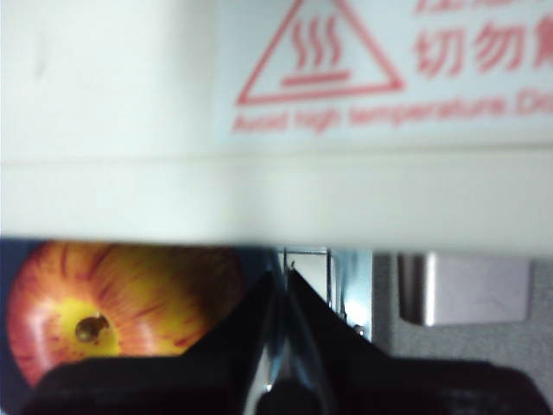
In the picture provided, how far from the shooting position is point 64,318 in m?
0.11

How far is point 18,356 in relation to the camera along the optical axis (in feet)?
0.38

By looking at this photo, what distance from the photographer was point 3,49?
6.4cm

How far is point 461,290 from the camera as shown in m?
0.08

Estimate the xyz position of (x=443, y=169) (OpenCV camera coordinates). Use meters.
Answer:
(0.018, -0.004, 0.044)

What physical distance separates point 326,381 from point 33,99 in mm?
70

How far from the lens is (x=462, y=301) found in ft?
0.27

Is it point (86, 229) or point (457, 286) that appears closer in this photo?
point (86, 229)

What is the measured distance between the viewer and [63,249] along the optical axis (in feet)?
0.37

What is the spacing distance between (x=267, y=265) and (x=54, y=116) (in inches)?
3.23

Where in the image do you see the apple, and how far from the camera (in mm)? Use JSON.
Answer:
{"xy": [104, 316], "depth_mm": 112}

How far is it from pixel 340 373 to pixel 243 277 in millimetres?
68

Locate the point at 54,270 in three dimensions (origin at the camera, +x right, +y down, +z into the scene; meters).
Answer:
(-0.066, 0.018, 0.113)

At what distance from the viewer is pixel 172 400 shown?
0.05 metres

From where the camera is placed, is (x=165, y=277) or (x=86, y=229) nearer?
(x=86, y=229)

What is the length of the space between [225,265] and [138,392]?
0.07m

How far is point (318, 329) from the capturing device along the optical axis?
91 mm

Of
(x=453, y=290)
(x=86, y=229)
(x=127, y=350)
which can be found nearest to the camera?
(x=86, y=229)
